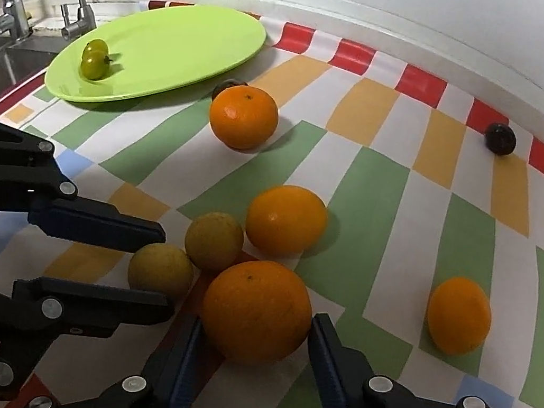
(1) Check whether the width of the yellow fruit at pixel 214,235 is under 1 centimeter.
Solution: nope
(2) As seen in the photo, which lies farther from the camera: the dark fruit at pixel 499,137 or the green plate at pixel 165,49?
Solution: green plate
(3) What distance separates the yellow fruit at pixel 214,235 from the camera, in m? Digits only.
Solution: 0.136
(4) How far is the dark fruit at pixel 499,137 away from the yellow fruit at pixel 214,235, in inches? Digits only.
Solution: 9.7
